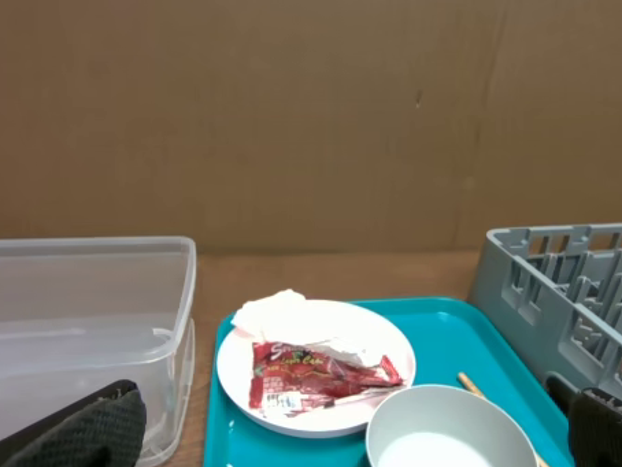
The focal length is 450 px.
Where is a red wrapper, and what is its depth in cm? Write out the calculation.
Pixel: (300, 378)
Opposite edges: (254, 376), (390, 387)
Size in the image = sqrt((390 - 254)^2 + (387 - 376)^2) = 136 px
Actual size ≈ 11.9 cm
Distance from the camera = focal length * actual size / size in the image = 450 * 11.9 / 136 = 39.4 cm
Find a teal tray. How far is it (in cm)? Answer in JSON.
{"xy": [459, 344], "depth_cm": 49.3}
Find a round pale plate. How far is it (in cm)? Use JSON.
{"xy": [355, 323], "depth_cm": 48.0}
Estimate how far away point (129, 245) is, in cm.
42.7
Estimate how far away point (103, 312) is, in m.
0.459
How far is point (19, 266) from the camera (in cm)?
41.1
